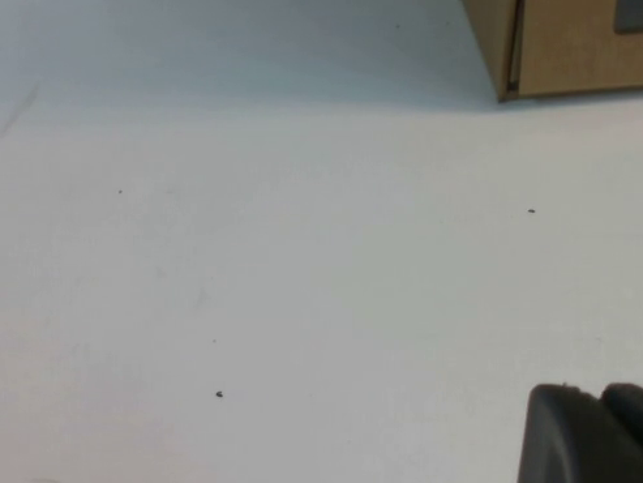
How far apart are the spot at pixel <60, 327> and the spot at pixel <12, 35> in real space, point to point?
about 335 millimetres
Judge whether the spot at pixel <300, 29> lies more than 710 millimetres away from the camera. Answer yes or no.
no
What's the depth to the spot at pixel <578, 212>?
about 369 millimetres
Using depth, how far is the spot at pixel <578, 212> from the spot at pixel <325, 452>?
about 173 millimetres
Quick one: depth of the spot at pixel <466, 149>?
about 418 millimetres
